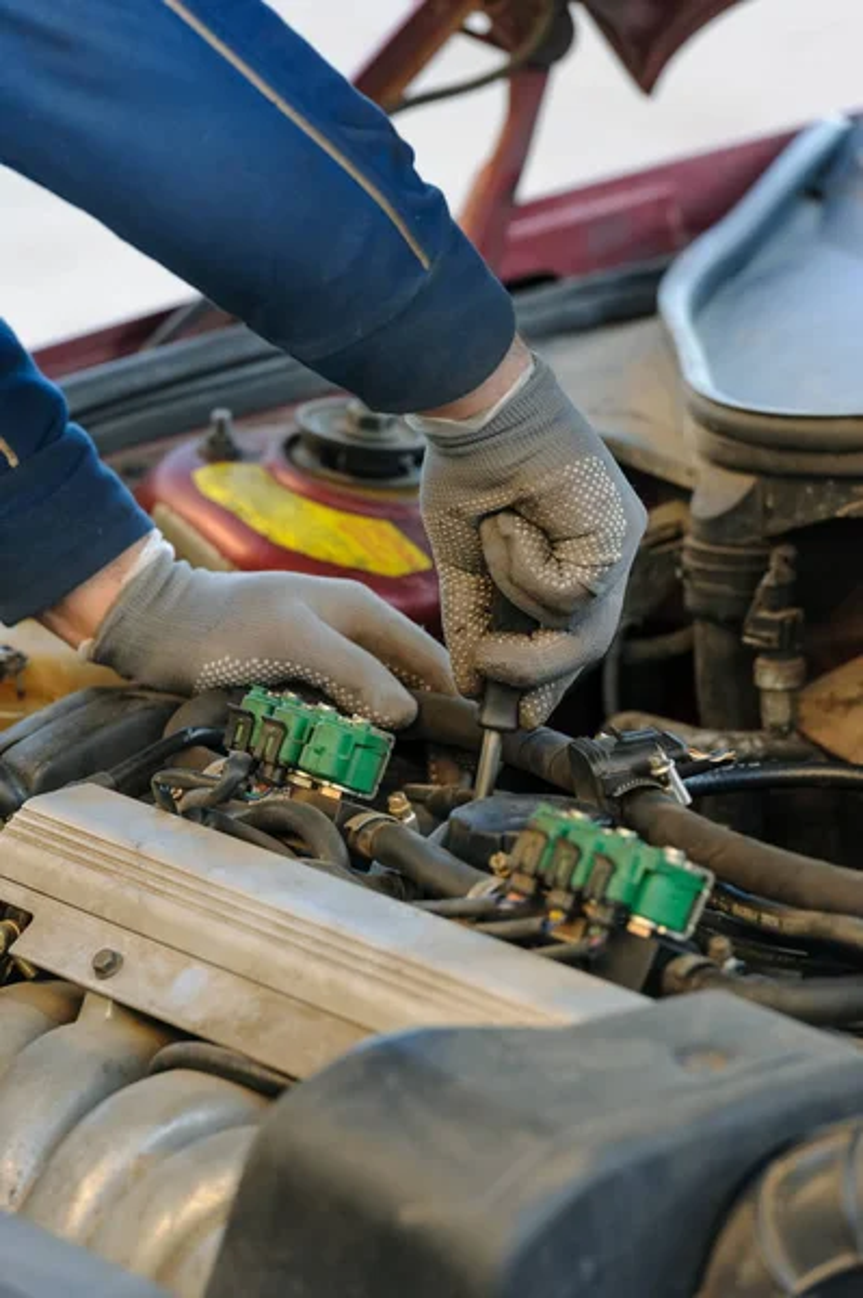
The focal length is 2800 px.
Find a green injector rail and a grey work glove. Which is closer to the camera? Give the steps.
Green injector rail: pixel (608, 875), depth ≈ 103.0 cm
Grey work glove: pixel (530, 541), depth ≈ 124.7 cm
Compare the depths: 103.0 < 124.7
Closer: green injector rail
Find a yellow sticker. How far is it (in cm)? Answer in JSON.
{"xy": [310, 522], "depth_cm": 157.3}
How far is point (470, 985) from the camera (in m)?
1.005
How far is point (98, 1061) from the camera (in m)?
1.070
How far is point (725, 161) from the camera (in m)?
2.118
